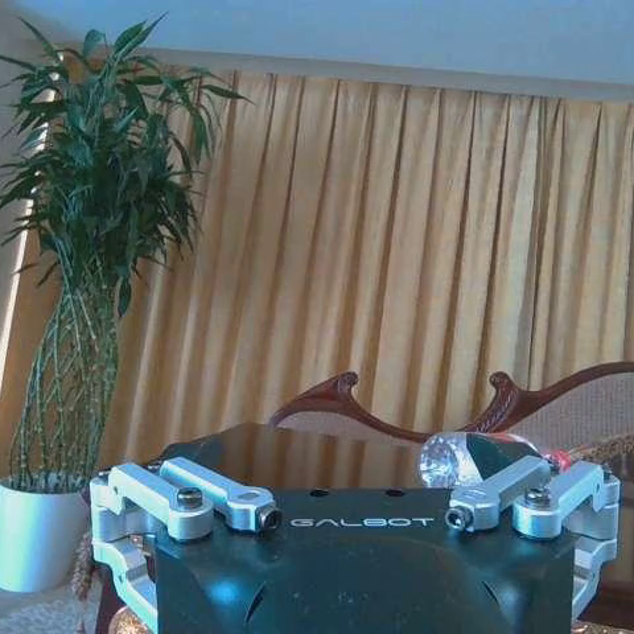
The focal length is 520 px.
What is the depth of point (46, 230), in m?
1.902
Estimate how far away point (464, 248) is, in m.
2.467
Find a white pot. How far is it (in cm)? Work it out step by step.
Pixel: (40, 525)
Opposite edges: (39, 589), (44, 494)
Apparent size = sqrt((44 - 39)**2 + (589 - 494)**2) = 95 px
Physical size ~ 33.3 cm
Distance = focal length * physical size / apparent size = 520 * 33.3 / 95 = 182.3 cm
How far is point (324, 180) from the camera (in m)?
2.572
